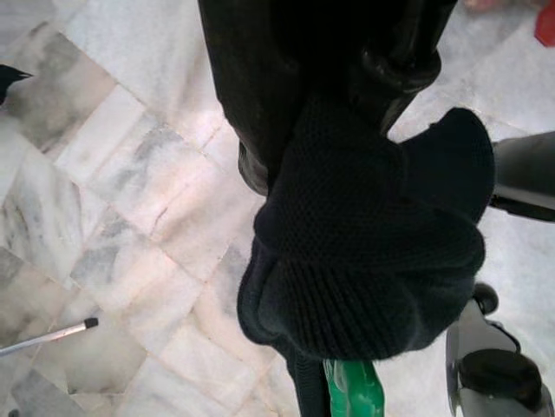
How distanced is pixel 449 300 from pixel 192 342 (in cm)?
89.9

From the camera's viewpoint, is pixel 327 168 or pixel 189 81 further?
pixel 189 81

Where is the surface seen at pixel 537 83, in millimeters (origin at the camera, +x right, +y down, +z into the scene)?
(487, -246, 641)

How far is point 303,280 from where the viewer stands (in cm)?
6.0

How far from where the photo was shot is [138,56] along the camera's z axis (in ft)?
2.748

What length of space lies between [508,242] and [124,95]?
36.18 inches

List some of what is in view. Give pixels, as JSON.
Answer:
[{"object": "green hanger", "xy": [354, 389]}]

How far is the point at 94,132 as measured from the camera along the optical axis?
2.921ft

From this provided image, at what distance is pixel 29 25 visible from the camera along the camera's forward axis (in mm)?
911

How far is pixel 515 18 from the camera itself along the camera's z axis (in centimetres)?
63.9

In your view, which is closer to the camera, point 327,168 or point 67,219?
point 327,168

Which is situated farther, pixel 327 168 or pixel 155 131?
pixel 155 131

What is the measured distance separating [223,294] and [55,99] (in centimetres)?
67.8

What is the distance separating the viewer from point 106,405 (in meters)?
0.968

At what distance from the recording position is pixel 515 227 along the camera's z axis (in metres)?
0.660

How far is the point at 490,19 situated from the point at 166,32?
2.252 feet

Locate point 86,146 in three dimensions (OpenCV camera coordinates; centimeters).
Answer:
(-49.8, -18.1, 90.0)

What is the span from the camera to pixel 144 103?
2.771 feet
